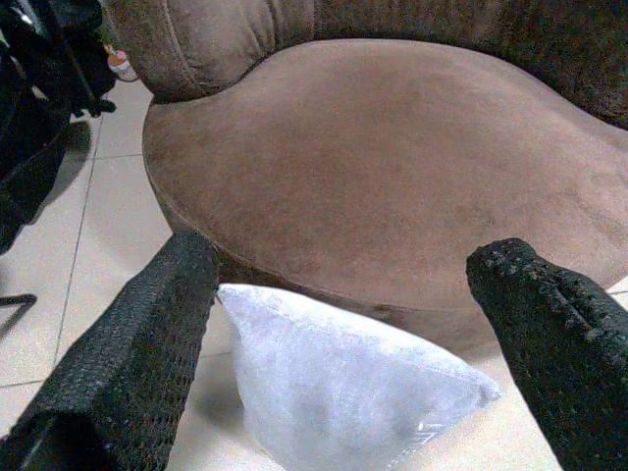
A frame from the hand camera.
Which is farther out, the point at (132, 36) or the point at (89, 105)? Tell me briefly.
The farther one is the point at (89, 105).

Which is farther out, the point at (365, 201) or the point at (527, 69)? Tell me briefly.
The farther one is the point at (527, 69).

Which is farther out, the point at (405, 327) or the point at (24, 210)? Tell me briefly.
The farther one is the point at (24, 210).

